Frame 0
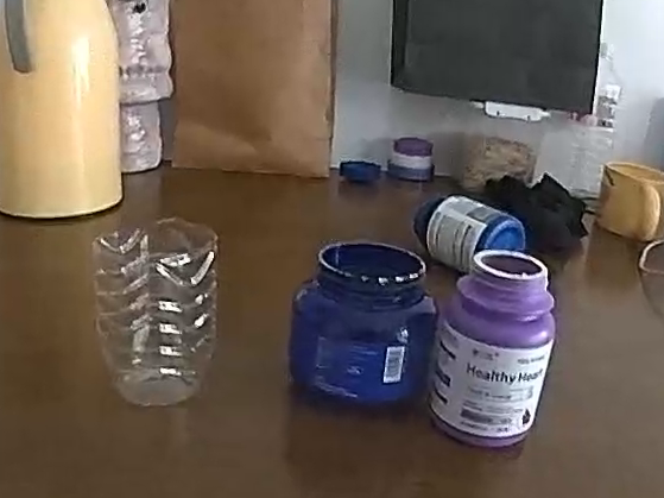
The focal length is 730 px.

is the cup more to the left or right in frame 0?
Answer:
right
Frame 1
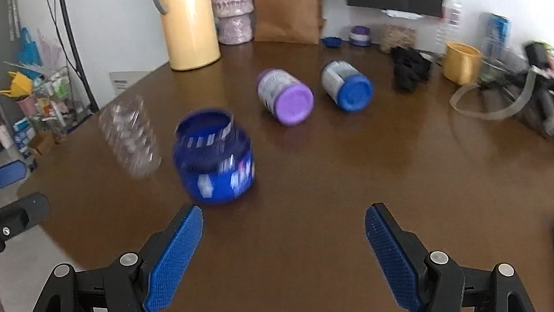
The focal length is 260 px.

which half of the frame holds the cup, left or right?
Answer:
left
